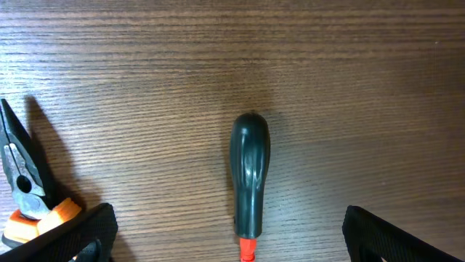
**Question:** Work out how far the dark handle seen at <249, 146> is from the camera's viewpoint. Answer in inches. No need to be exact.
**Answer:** I'd estimate 5in.

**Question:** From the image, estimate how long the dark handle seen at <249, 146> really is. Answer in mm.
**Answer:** 76mm.

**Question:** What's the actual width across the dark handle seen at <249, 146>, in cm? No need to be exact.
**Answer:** Looks like 2cm.

